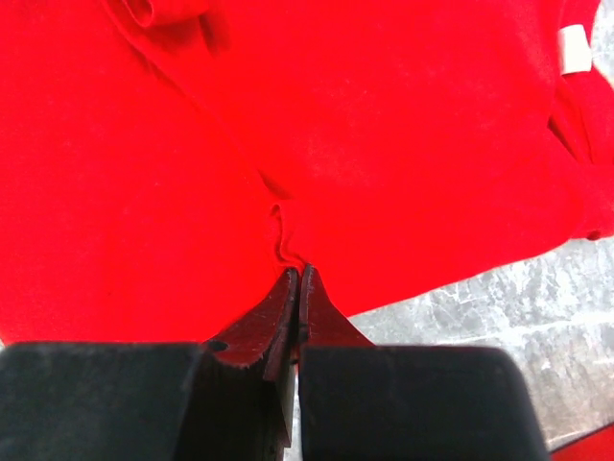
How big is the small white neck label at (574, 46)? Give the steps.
Physical span: about 2.6 cm
Edge pixels: (573, 25), (577, 71)
Apparent span = sqrt((577 - 573)^2 + (71 - 25)^2) = 46 px
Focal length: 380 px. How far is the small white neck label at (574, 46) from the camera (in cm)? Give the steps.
Distance from the camera = focal length * physical span / apparent span = 380 * 2.6 / 46 = 21.5 cm
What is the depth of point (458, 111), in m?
0.217
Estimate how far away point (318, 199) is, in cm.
21.8
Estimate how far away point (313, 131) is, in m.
0.211
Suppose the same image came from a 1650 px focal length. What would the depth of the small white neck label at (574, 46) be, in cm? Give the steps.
Distance from the camera = focal length * physical span / apparent span = 1650 * 2.6 / 46 = 93.3 cm
